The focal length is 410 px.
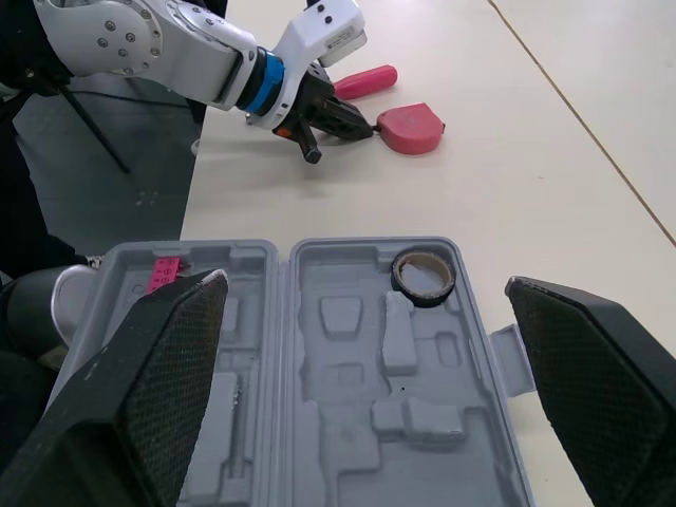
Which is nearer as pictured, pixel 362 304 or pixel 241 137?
pixel 362 304

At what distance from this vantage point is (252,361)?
24.8cm

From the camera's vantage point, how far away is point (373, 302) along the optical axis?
0.923ft

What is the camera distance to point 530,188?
0.379 m

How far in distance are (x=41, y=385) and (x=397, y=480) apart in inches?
10.73

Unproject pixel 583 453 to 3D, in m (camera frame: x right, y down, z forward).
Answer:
(0.044, 0.035, 0.073)

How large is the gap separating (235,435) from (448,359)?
0.434ft

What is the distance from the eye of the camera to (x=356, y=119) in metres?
0.376

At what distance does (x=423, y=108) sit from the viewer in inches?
16.22

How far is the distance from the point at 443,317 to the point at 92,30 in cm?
28.3

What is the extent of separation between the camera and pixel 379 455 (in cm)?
22.3

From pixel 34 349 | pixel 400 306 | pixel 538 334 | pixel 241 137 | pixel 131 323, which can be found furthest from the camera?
pixel 241 137

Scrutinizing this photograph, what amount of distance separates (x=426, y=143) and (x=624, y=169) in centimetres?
19.8

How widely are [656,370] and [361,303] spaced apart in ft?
0.730

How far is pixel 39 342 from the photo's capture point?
0.327 m

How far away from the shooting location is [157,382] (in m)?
0.063

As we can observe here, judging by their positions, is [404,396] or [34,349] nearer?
[404,396]

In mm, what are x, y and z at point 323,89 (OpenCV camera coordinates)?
(-12, -135, 335)

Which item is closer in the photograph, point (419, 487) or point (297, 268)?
point (419, 487)

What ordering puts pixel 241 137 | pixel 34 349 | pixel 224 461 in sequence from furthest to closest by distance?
pixel 241 137
pixel 34 349
pixel 224 461

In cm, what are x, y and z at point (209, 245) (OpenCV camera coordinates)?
(-8.9, -0.6, 28.6)

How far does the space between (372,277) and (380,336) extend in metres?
0.047

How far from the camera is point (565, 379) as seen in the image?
7.8cm
